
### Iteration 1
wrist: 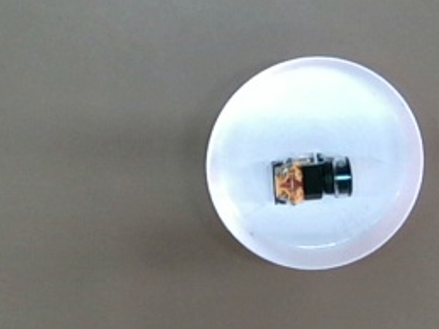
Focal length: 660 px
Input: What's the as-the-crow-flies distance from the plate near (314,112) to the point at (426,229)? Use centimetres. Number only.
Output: 14.9
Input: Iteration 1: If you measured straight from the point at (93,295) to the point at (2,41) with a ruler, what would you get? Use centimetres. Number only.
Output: 24.0

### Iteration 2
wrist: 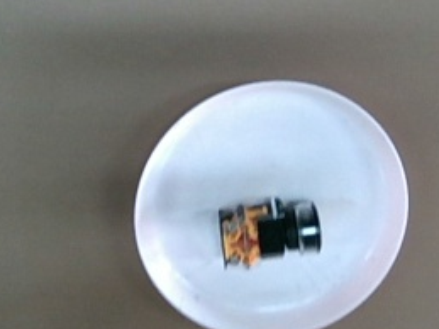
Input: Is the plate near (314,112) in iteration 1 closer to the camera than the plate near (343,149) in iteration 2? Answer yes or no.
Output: no

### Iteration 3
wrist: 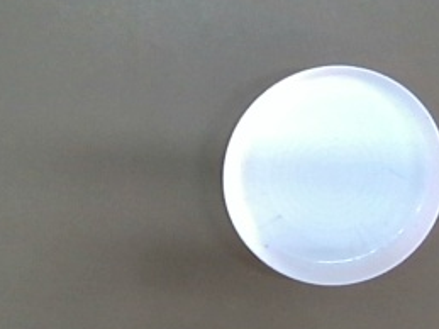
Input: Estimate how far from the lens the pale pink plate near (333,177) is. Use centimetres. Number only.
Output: 55.9
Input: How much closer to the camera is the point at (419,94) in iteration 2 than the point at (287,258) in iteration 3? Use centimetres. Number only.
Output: 12.2
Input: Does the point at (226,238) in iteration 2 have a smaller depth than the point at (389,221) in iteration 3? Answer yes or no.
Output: yes
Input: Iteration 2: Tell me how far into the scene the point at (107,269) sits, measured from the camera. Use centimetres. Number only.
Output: 46.5
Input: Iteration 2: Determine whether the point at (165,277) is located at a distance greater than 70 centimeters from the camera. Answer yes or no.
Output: no
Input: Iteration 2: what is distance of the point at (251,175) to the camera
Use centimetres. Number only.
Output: 45.1
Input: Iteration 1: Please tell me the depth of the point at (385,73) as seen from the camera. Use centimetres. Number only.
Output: 56.1
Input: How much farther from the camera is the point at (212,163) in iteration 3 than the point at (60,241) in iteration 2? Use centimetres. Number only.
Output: 10.4
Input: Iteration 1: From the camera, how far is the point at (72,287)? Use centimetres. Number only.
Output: 60.5
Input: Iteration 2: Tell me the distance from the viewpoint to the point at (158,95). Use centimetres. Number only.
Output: 43.2
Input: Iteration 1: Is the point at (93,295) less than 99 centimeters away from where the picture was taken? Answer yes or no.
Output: yes
